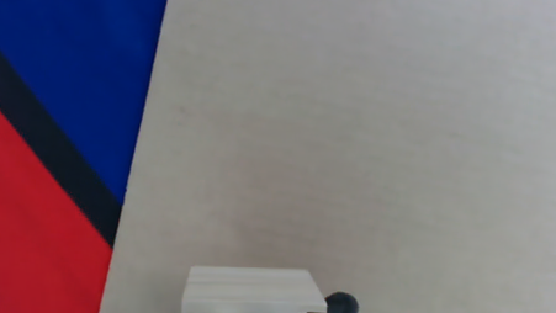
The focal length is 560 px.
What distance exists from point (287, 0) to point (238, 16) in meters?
0.029

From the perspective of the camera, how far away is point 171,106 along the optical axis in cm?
30.9

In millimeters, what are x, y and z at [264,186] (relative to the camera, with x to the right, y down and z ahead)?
(-8, 17, 316)

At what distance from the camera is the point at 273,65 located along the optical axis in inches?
12.40

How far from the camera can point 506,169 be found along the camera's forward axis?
1.083 ft

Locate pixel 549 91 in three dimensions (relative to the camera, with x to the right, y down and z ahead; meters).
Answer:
(0.156, -0.037, 0.332)

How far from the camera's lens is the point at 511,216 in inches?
13.03

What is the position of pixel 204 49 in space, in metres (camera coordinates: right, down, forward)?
(-0.041, -0.059, 0.311)

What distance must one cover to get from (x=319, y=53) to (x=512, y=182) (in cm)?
13.5

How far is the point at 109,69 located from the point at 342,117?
133 millimetres

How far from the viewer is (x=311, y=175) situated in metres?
0.318

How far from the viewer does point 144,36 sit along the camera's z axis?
308 mm

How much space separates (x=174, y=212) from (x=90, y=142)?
0.198ft

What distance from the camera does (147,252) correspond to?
12.16 inches

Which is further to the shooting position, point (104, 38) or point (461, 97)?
point (461, 97)

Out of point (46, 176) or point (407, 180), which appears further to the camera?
point (407, 180)

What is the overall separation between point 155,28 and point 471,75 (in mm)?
180

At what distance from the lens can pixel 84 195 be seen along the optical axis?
1.001ft

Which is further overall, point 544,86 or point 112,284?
point 544,86

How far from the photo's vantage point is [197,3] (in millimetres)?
310

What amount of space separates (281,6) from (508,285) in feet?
0.683
